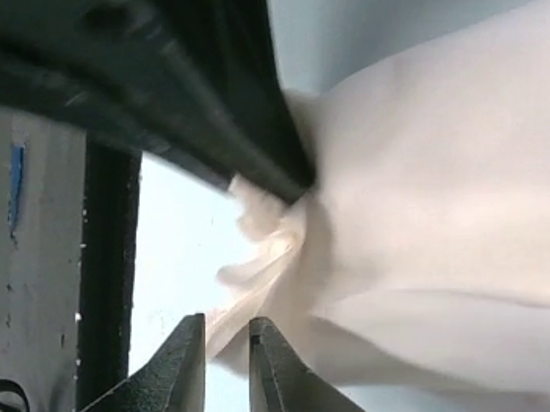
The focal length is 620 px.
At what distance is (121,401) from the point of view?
8.9 cm

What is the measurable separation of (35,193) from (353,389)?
0.601 ft

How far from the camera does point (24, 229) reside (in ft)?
0.925

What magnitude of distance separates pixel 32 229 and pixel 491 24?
0.218 meters

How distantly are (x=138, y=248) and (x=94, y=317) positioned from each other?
0.171 feet

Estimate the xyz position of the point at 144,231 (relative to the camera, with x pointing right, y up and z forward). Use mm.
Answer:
(-48, -9, 223)

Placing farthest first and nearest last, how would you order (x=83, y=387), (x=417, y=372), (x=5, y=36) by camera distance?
(x=83, y=387) > (x=417, y=372) > (x=5, y=36)

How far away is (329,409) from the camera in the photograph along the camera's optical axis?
8.8cm

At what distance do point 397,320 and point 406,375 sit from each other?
0.014 m

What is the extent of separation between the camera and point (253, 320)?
140 millimetres

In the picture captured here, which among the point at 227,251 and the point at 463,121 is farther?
the point at 227,251

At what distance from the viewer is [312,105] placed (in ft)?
0.540

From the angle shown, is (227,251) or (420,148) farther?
(227,251)

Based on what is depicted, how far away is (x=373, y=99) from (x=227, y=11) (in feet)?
0.149

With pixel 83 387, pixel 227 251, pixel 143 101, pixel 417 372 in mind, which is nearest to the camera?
pixel 143 101

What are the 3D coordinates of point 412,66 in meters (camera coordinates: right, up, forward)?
(0.032, 0.032, 0.147)

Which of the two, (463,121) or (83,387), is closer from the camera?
(463,121)

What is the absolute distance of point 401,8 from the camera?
150 mm

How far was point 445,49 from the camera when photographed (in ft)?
0.466

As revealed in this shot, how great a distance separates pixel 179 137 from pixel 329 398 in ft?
0.215

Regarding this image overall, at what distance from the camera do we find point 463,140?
0.453 ft

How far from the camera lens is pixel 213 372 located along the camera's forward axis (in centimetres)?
19.9

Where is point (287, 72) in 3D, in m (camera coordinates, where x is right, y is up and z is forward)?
(0.003, 0.037, 0.175)
